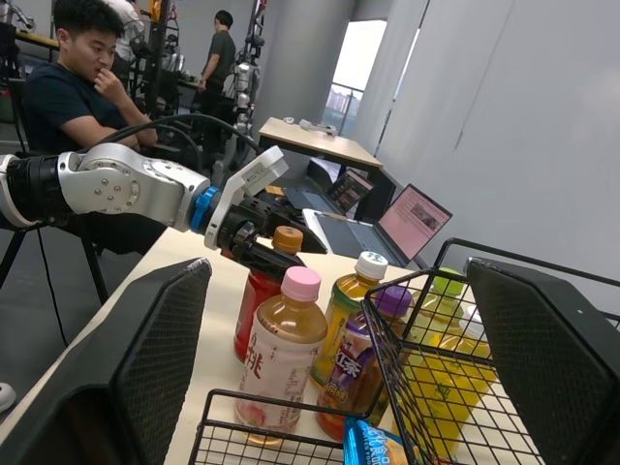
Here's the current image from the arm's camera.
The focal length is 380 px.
seated person (x, y)	68,87
point 278,376 vs point 533,400 farther	point 278,376
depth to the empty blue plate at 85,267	no empty blue plate in this image
